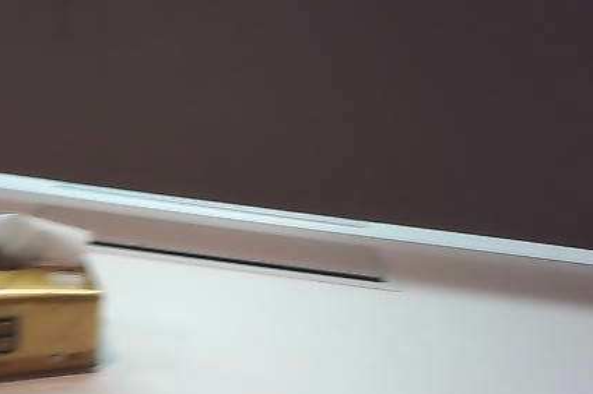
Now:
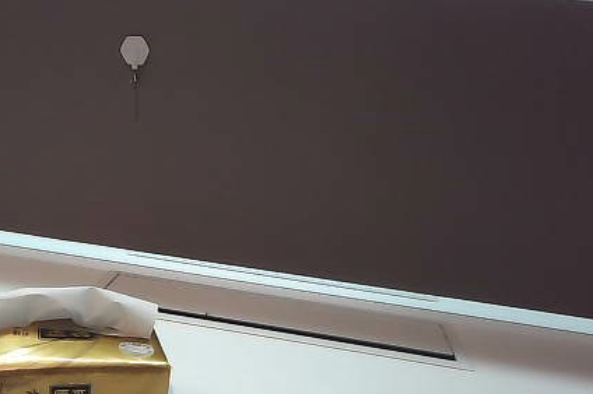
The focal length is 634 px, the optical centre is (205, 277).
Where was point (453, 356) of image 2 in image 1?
[381, 279]
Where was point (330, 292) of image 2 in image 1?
[264, 221]
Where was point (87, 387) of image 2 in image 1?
[14, 320]
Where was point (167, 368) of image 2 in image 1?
[99, 297]
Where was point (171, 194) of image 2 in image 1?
[98, 121]
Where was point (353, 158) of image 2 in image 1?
[285, 81]
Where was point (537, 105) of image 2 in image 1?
[467, 25]
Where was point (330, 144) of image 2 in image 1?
[262, 66]
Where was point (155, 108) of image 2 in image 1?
[77, 25]
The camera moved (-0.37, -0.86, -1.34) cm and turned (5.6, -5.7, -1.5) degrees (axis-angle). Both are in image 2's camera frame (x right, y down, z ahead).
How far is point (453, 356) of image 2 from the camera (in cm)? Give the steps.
Match in image 1: (381, 279)
Lens distortion: small
With the camera's turn undone = (381, 279) rotated by (-5.6, 5.7, 1.5) degrees = (451, 348)
Shift in y = 348 − 356 = -8 px, too small to triangulate
Estimated depth ≈ 62.9 cm
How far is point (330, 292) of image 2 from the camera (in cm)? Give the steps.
Match in image 1: (264, 221)
Lens distortion: small
With the camera's turn undone = (264, 221) rotated by (-5.6, 5.7, 1.5) degrees = (329, 285)
Shift in y = 285 − 292 = -7 px, too small to triangulate
Estimated depth ≈ 76.3 cm
